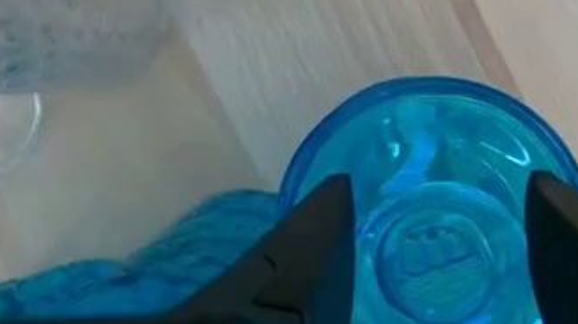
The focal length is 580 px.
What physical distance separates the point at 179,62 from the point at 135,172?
1.94 inches

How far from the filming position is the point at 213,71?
0.23m

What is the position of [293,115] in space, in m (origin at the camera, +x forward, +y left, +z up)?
(0.233, -0.003, 0.019)

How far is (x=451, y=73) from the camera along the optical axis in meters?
0.22

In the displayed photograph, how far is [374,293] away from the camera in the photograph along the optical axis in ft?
0.40

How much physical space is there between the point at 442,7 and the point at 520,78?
4.2cm

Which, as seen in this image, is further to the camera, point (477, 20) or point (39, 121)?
point (39, 121)

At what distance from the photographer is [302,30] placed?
0.739 ft

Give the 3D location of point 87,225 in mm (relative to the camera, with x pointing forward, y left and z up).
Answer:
(258, 82, -26)

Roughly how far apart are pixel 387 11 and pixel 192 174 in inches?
4.06

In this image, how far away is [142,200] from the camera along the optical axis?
25.1 cm

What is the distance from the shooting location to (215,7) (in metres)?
0.23

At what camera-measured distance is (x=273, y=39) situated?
22.8 cm

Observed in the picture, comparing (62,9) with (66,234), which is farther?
(66,234)

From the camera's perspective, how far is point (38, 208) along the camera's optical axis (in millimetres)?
260

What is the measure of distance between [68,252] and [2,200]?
0.04 metres

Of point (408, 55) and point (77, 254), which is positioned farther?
point (77, 254)
